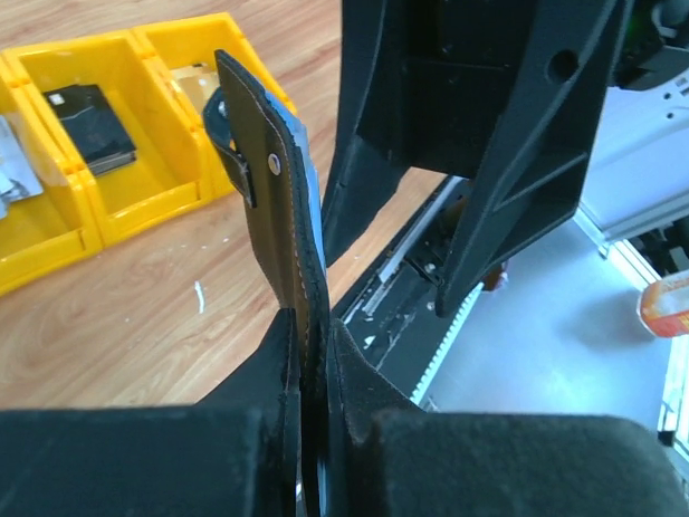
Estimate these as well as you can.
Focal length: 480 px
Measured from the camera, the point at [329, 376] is 96 mm away.
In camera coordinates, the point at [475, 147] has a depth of 203 mm.
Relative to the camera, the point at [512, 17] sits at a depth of 164 mm.
